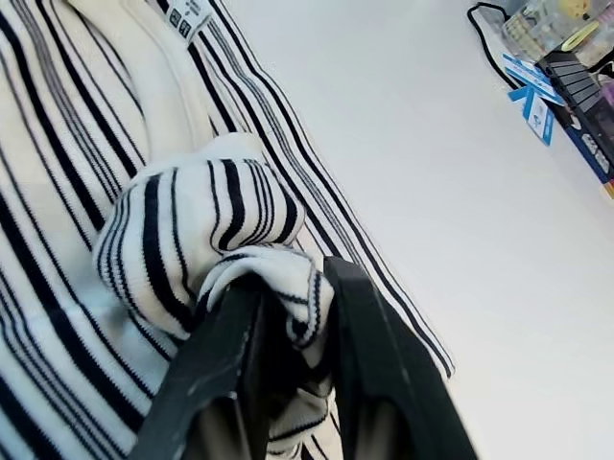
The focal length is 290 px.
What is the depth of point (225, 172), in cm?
8.6
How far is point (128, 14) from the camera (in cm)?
13.8
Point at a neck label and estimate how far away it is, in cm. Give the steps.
Position in the image: (192, 14)
Opposite edges: (168, 22), (206, 22)
Size in pixels = 206 - 168 = 38 px
Real size ~ 2.1 cm
Distance from the camera = focal length * real size / size in pixels = 290 * 2.1 / 38 = 16.0 cm
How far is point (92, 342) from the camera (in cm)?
7.9
